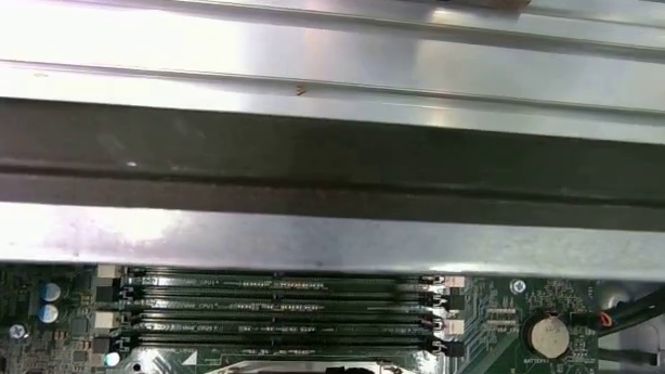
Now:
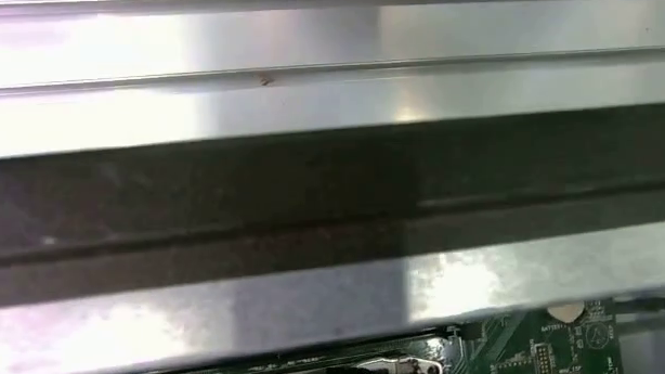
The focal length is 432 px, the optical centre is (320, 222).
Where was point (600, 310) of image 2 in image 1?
[584, 352]
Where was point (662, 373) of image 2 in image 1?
out of view
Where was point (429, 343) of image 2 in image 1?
[414, 355]
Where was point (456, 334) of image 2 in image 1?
[441, 350]
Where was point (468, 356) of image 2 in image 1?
[450, 373]
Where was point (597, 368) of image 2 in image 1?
out of view
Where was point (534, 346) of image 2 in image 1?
out of view
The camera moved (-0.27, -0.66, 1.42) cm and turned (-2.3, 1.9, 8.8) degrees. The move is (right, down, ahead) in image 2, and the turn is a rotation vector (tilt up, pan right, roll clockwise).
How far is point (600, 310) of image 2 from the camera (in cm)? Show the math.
Match in image 1: (584, 352)
Lens distortion: small
Corrected for the turn = (584, 352) rotated by (2.3, -1.9, -8.8) degrees = (577, 292)
Disparity in x = 577 − 600 = -23 px
Pixels from centre = 577 − 320 = 257 px
Depth = (focal length × move right − pixels from centre × move ahead) / disparity = (432 × (-0.27) − 257 × 1.42) / (-23) = (-116.64 − 364.94) / (-23) = -481.58 / (-23) = 20.9 cm
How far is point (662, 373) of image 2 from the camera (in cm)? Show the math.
Match in image 1: out of view, so can't triangulate
Depth ≈ 22.3 cm
